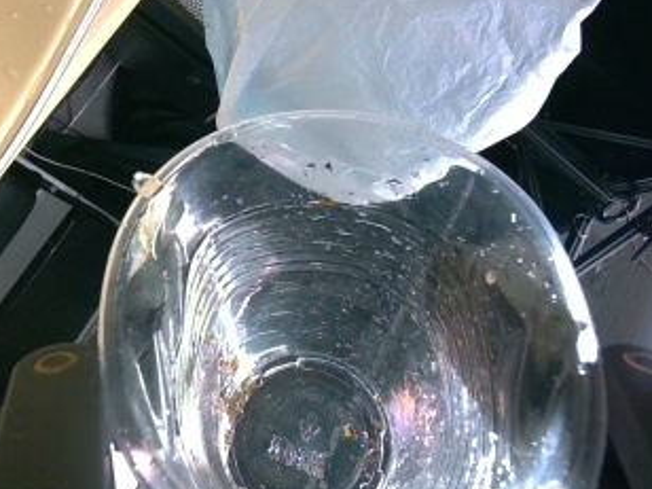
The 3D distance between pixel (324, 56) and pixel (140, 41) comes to 181 cm.
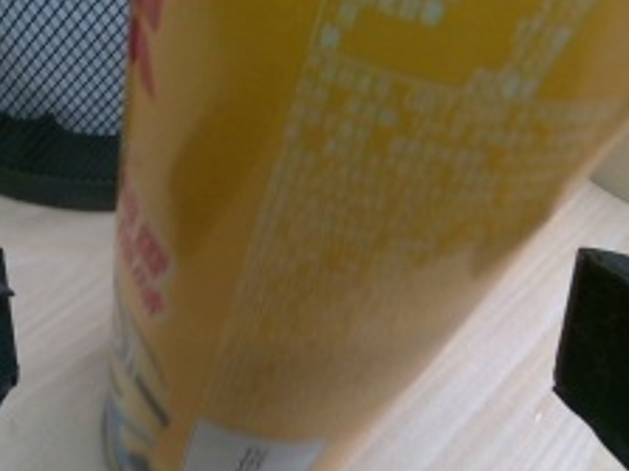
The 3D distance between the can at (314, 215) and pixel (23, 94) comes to 15 cm.
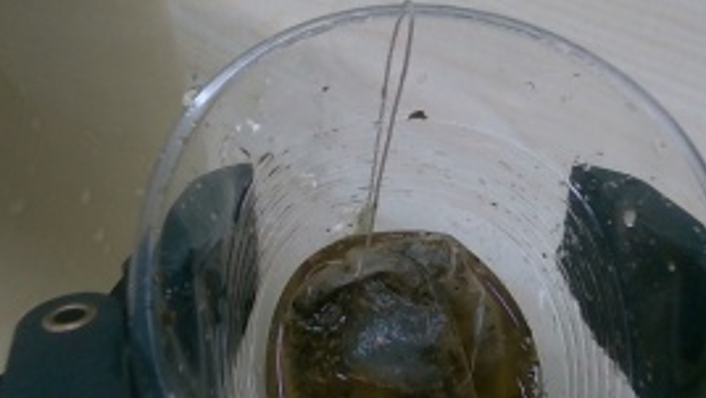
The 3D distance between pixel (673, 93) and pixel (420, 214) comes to 16 cm.
